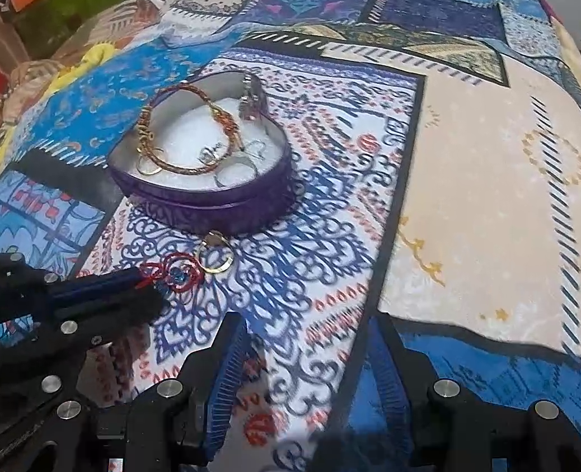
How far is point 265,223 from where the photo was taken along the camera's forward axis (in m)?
0.171

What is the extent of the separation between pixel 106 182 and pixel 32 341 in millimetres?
141

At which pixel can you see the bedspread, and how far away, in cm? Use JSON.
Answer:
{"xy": [482, 204], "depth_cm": 16.8}

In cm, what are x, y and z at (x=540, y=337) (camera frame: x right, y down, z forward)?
(11.2, 4.6, 12.1)

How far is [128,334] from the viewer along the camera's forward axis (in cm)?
14.4

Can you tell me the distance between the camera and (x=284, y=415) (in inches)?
4.47

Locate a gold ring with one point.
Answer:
(216, 257)

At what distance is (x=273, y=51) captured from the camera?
257 millimetres

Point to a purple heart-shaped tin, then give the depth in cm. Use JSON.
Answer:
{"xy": [225, 204], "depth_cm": 15.3}

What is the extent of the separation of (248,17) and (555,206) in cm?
45.2

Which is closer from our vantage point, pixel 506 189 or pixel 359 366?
pixel 359 366

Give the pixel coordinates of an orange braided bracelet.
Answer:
(180,168)

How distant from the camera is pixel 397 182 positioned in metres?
0.181

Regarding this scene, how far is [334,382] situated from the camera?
0.393 feet

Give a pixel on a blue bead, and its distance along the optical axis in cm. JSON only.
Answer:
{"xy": [177, 277], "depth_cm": 15.8}

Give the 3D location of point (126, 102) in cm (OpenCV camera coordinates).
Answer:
(-14.8, -12.0, 26.9)

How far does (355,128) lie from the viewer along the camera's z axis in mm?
207

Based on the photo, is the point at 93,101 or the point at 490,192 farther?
the point at 93,101

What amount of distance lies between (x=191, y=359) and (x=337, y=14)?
0.468m

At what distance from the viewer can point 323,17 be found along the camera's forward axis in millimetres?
402

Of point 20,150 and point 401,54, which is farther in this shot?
point 20,150

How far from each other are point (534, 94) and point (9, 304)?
38.2 cm
